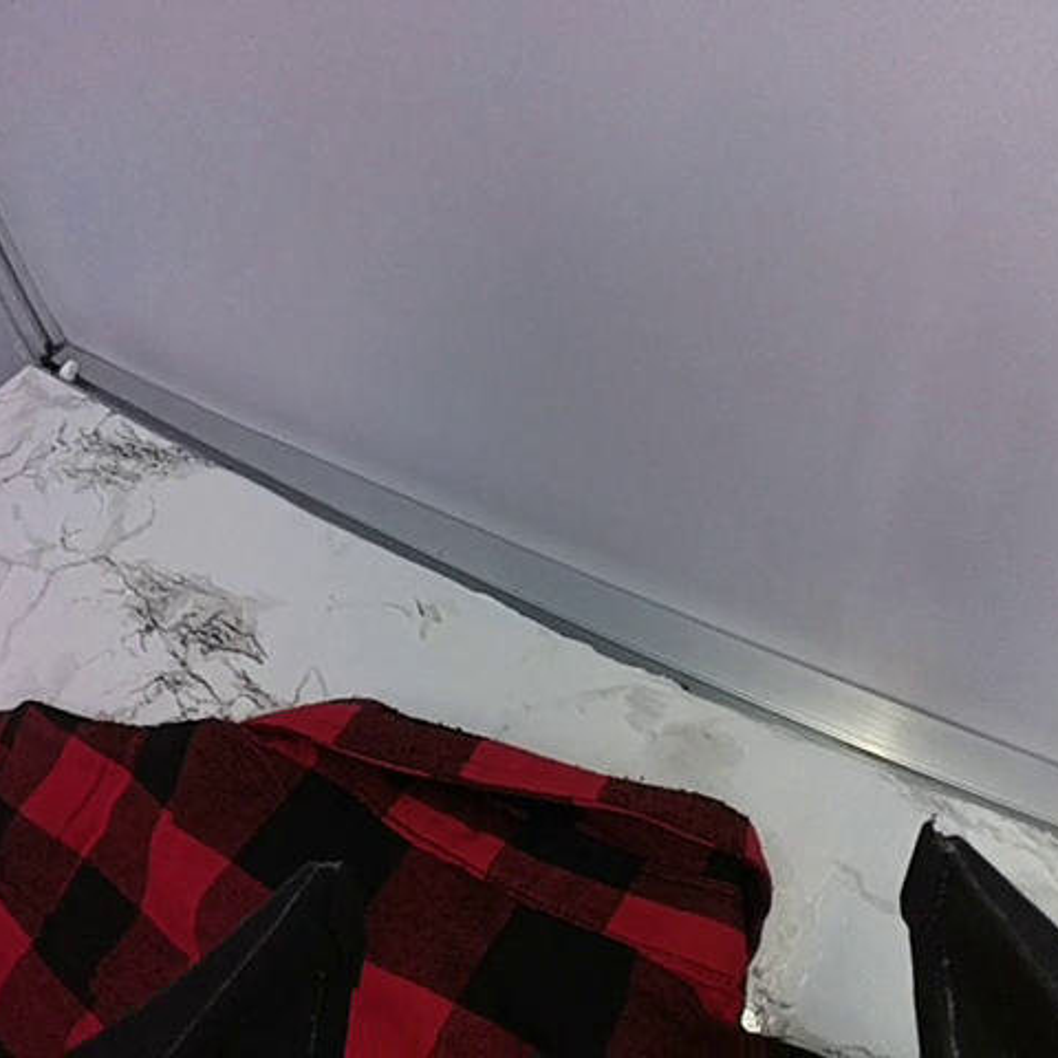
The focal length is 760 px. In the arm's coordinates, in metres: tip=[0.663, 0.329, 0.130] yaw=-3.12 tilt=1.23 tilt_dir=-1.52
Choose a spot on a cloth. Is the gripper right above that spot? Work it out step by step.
Cloth: at (563, 909)
Going straight down, the gripper lands at: (655, 1005)
Offset right in the image ~ -0.023 m
Offset up in the image ~ 0.028 m
Image right, in the arm's axes = (cos(yaw), sin(yaw)) = (cos(-3.12), sin(-3.12)) = (-1.000, -0.022)
Image up, in the arm's axes = (-sin(yaw), cos(yaw)) = (0.022, -1.000)
Move = offset right * image right + offset up * image up = -0.023 * (-1.000, -0.022) + 0.028 * (0.022, -1.000) = (0.024, -0.027) m
Target = tip + move = (0.663, 0.329) + (0.024, -0.027) = (0.687, 0.302) m
Distance to move = sqrt(0.024**2 + (-0.027)**2) = 0.036 m
Lined up (within 0.02 m)? 0.036 >= 0.02, so no
